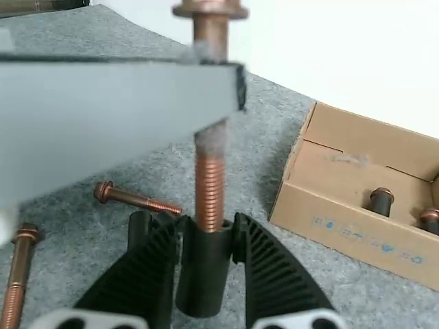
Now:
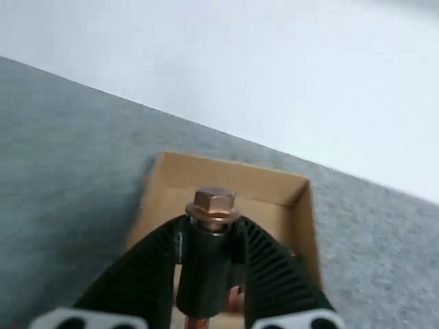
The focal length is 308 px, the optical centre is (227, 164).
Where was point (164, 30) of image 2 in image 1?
[324, 12]
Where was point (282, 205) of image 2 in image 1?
[420, 179]
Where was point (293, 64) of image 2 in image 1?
out of view
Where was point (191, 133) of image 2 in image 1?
hidden
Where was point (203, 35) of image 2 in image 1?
[361, 16]
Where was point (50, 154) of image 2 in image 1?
hidden
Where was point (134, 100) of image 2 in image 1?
[275, 79]
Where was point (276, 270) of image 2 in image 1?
on the gripper
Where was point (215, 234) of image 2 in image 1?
moved
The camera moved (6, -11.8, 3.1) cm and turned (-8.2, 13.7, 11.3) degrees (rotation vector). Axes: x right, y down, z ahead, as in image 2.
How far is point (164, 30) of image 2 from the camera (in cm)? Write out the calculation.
In image 1: (324, 12)
Lens distortion: small
With the camera's turn undone = (324, 12) rotated by (8.2, -13.7, -11.3) degrees = (215, -51)
Shift in y = -51 - 30 = -81 px
Pixels from centre = -51 - 164 = -215 px
Depth = (focal length · move down - pixels from centre · move ahead) / shift = (308 · (-11.8) - (-215) · 3.1) / (-81) = (-3634.4 - (-666.5)) / (-81) = -2967.9 / (-81) = 36.6 cm
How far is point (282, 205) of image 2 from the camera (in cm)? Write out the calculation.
In image 1: (420, 179)
Lens distortion: small
With the camera's turn undone = (420, 179) rotated by (8.2, -13.7, -11.3) degrees = (326, 108)
Shift in y = 108 - 205 = -97 px
Pixels from centre = 108 - 164 = -56 px
Depth = (focal length · move down - pixels from centre · move ahead) / shift = (308 · (-11.8) - (-56) · 3.1) / (-97) = (-3634.4 - (-173.6)) / (-97) = -3460.8 / (-97) = 35.7 cm
